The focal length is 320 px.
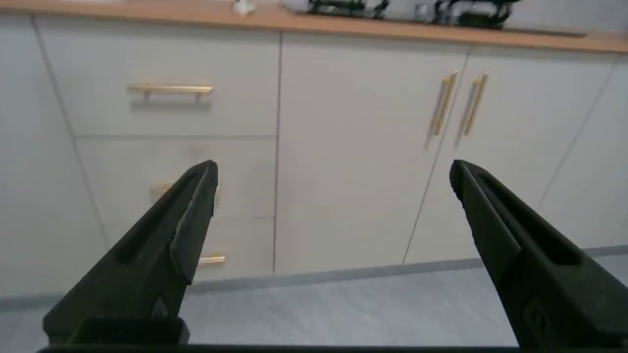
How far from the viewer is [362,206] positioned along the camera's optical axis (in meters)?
0.87

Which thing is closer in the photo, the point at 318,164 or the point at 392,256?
the point at 318,164

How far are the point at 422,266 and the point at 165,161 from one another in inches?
33.59

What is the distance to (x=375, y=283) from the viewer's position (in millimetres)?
1107

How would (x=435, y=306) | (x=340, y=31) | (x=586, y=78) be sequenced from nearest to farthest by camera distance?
(x=340, y=31) → (x=586, y=78) → (x=435, y=306)

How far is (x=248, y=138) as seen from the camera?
27.14 inches

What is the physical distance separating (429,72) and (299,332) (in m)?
0.77

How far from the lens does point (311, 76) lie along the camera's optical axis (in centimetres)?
64.3

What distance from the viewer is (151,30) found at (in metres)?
0.54

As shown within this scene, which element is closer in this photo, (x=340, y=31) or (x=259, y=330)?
(x=340, y=31)

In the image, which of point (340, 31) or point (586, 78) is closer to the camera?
point (340, 31)

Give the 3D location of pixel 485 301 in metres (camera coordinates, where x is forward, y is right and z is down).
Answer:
(1.097, 0.600, 0.430)

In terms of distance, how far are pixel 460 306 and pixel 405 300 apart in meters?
0.19

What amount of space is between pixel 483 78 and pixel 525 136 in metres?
0.26

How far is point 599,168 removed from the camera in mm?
1004

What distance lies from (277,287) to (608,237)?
1.29 meters

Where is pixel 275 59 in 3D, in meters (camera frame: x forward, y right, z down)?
(0.602, -0.067, -0.221)

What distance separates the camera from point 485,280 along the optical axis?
1170 mm

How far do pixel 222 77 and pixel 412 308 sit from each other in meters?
0.90

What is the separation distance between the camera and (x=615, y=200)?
1.12 metres

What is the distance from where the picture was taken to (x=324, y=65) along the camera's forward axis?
63.1cm

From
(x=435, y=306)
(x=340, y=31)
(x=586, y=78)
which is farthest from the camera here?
(x=435, y=306)

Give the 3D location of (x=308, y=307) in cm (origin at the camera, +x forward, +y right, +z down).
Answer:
(99.8, -0.8, 40.8)
